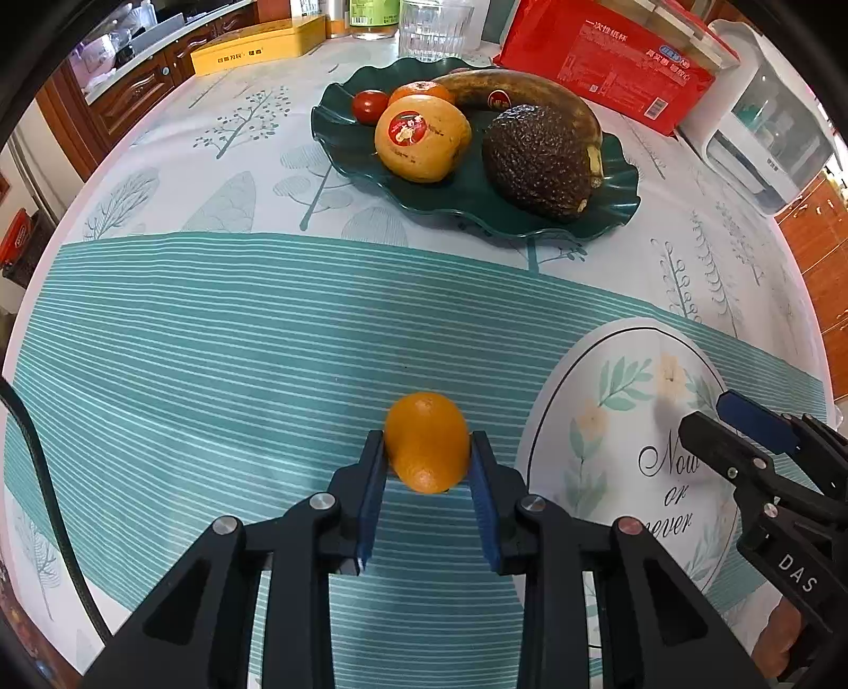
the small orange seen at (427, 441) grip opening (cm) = 2.9
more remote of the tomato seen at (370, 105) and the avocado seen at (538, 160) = tomato
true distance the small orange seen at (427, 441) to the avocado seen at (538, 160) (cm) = 14.0
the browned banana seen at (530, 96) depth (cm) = 14.6
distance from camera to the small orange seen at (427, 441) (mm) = 103
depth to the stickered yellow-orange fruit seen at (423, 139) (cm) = 13.5
